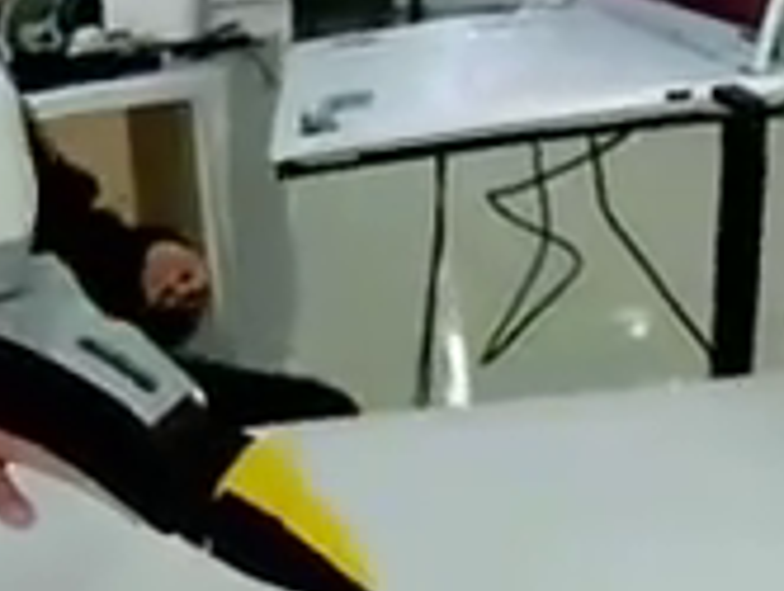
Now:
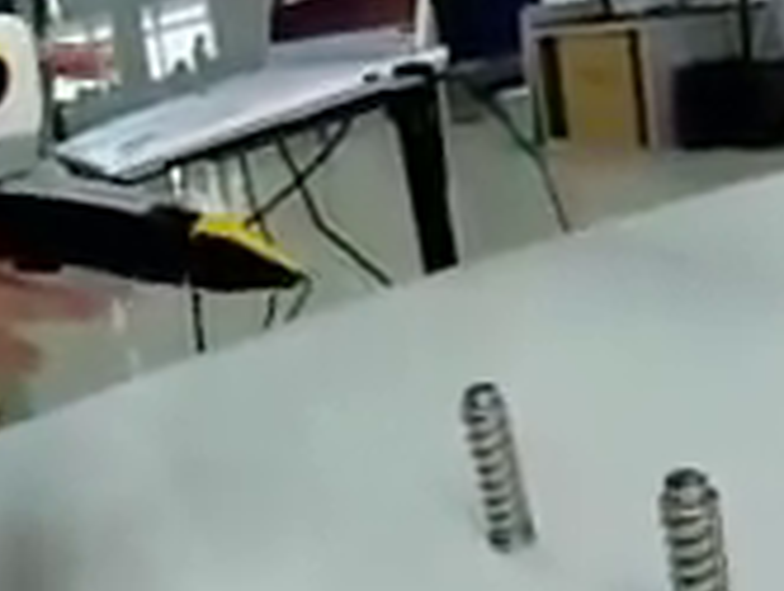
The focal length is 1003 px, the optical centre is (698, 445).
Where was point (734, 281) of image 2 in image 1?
out of view
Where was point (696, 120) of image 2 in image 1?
out of view
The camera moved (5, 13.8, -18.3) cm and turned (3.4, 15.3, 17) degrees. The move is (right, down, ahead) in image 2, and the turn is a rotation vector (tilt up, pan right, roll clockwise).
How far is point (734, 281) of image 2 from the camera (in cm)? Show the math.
Match in image 1: out of view, so can't triangulate
Estimated depth ≈ 59.6 cm
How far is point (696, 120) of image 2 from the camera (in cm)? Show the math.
Match in image 1: out of view, so can't triangulate
Estimated depth ≈ 502.3 cm
